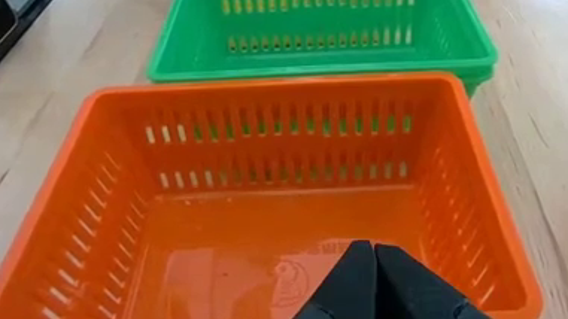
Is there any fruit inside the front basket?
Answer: No, it's empty.
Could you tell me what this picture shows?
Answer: An empty orange plastic basket sits in front of a green one on a light wood-look surface, with a dark gripper reaching in from the bottom edge.
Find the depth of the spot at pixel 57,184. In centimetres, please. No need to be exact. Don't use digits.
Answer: eighteen centimetres
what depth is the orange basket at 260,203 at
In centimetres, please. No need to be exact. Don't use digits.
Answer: twenty-four centimetres
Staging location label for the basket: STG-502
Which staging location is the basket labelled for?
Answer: STG-502
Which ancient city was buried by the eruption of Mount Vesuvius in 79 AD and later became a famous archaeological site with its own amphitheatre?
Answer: Pompeii was buried by the eruption of Mount Vesuvius.
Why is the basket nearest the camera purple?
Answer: It isn't purple; the nearest basket is orange.
